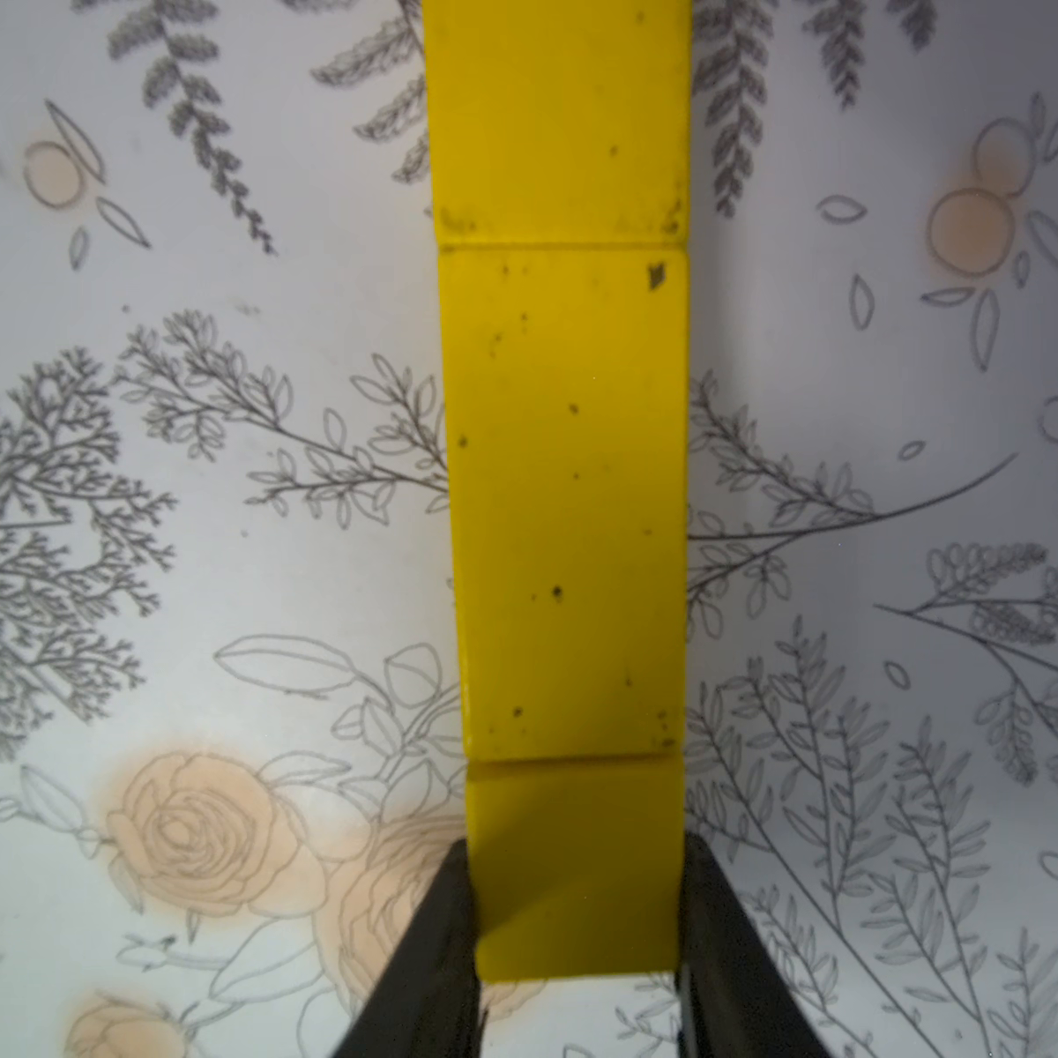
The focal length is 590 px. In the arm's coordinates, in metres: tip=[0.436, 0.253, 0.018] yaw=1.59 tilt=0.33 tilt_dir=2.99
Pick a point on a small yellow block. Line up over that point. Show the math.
Small yellow block: pixel (572, 824)
Going straight down, the gripper lands at: (575, 871)
Offset right in the image ≈ -0.001 m
Offset up in the image ≈ 0.016 m
Image right, in the arm's axes = (cos(yaw), sin(yaw)) = (cos(1.59), sin(1.59)) = (-0.019, 1.000)
Image up, in the arm's axes = (-sin(yaw), cos(yaw)) = (-1.000, -0.019)
Move = offset right × image right + offset up × image up = -0.001 × (-0.019, 1.000) + 0.016 × (-1.000, -0.019) = (-0.016, -0.001) m
Target = tip + move = (0.436, 0.253) + (-0.016, -0.001) = (0.420, 0.252) m
Distance to move = √((-0.016)² + (-0.001)²) = 0.016 m
Lined up already (within 0.02 m)? 0.016 < 0.02, so yes
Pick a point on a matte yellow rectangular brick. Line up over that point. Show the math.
Matte yellow rectangular brick: pixel (555, 82)
Going straight down, the gripper lands at: (575, 871)
Offset right in the image ≈ -0.004 m
Offset up in the image ≈ 0.101 m
Image right, in the arm's axes = (cos(yaw), sin(yaw)) = (cos(1.59), sin(1.59)) = (-0.019, 1.000)
Image up, in the arm's axes = (-sin(yaw), cos(yaw)) = (-1.000, -0.019)
Move = offset right × image right + offset up × image up = -0.004 × (-0.019, 1.000) + 0.101 × (-1.000, -0.019) = (-0.101, -0.006) m
Target = tip + move = (0.436, 0.253) + (-0.101, -0.006) = (0.335, 0.247) m
Distance to move = √((-0.101)² + (-0.006)²) = 0.101 m
Lined up already (within 0.02 m)? 0.101 ≥ 0.02, so no
